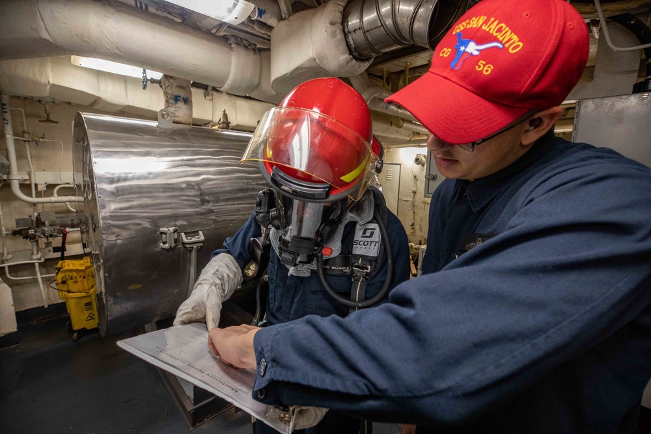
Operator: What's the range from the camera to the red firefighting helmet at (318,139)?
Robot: approximately 785mm
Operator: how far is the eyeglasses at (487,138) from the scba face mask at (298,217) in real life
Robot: approximately 483mm
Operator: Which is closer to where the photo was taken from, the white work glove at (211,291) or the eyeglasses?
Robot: the eyeglasses
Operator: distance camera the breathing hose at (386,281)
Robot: approximately 839mm
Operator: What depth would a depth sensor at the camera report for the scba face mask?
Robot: approximately 861mm
